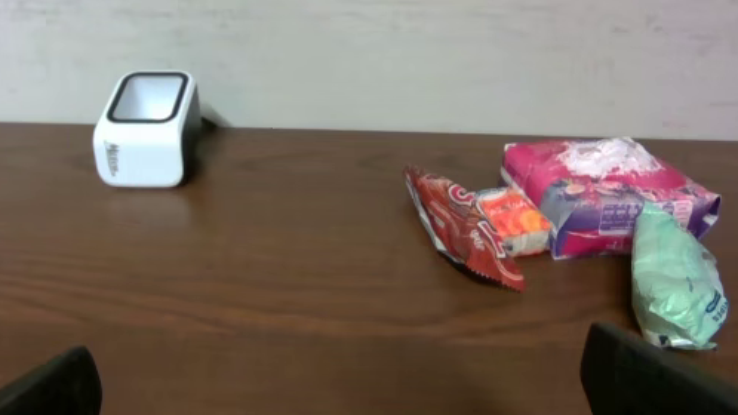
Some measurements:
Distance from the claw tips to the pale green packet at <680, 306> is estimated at 28.9 cm.
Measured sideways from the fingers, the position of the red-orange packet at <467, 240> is 10.5 cm right.
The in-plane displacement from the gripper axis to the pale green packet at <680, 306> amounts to 21.3 cm right and 10.5 cm down.
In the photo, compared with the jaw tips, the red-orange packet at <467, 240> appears higher.
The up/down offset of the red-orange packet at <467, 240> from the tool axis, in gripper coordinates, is 10.5 cm down.
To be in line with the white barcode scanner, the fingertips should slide 17.2 cm left.
